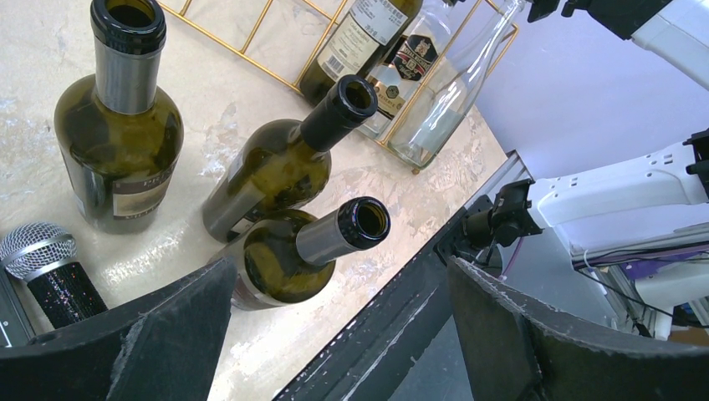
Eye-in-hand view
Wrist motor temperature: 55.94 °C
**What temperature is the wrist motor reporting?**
The wrist motor is reporting 55.94 °C.

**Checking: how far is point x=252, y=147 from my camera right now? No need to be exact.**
roughly 280 mm

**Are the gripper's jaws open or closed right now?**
They are open.

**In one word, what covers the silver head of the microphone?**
Mesh

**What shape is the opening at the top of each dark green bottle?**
The opening at the top of each bottle is round.

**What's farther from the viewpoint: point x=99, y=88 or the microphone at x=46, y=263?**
the microphone at x=46, y=263

